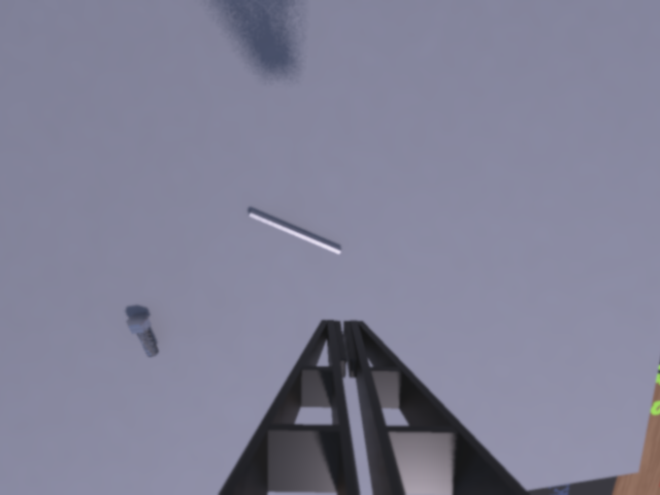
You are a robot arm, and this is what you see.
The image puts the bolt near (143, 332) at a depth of 9.1 inches.
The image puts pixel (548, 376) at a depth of 10.8 inches.
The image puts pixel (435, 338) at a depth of 10.0 inches.
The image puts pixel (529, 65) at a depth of 7.1 inches.
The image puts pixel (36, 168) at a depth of 7.5 inches.
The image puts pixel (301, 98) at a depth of 7.1 inches.
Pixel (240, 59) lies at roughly 6.8 inches from the camera.
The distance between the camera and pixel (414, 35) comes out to 6.8 inches.
